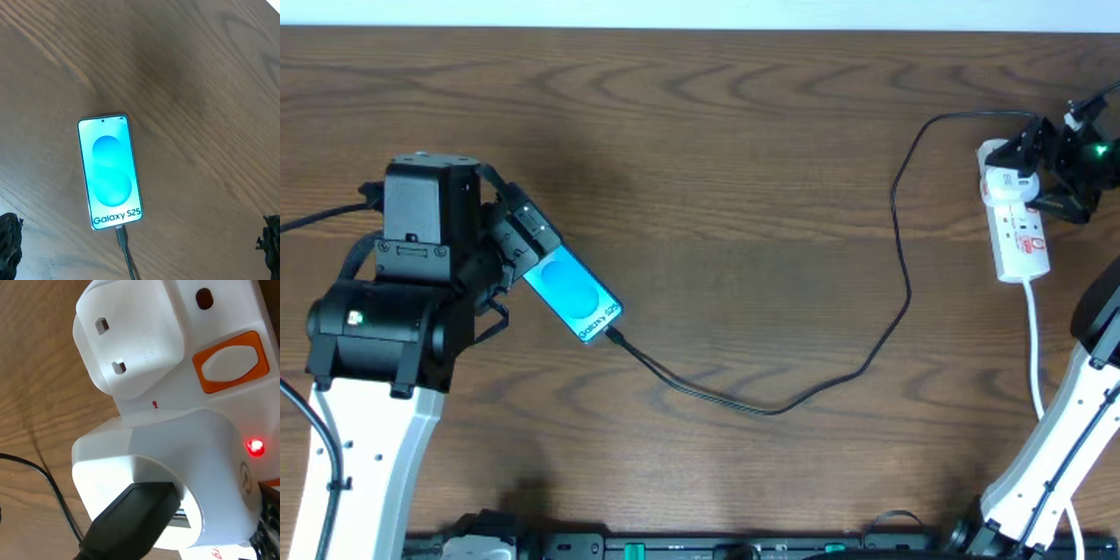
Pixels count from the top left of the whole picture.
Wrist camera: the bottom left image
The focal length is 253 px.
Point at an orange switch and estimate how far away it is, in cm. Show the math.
Location: (229, 360)
Opposite edges: (223, 342), (238, 383)
Apparent size = sqrt((238 - 223)^2 + (383 - 342)^2) = 44 px
Real size ≈ 1.5 cm
Distance = focal length * real size / apparent size = 253 * 1.5 / 44 = 8.6 cm
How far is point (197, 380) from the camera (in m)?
0.09
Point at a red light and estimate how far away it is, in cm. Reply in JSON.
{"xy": [254, 445], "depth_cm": 9.0}
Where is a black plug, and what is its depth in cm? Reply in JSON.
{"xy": [132, 517], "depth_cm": 6.3}
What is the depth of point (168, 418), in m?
0.08
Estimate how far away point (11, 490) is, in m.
0.30
